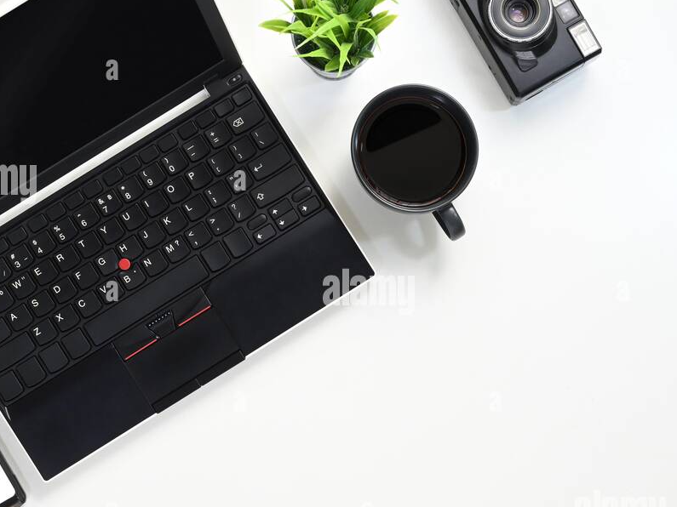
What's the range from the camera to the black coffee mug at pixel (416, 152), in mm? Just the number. 728
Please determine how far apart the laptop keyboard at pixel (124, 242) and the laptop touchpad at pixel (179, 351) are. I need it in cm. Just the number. 8.9
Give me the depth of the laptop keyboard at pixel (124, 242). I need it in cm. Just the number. 73.7
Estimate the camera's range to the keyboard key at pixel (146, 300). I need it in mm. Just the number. 744
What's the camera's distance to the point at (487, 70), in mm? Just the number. 775
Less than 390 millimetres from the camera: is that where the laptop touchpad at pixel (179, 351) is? nope
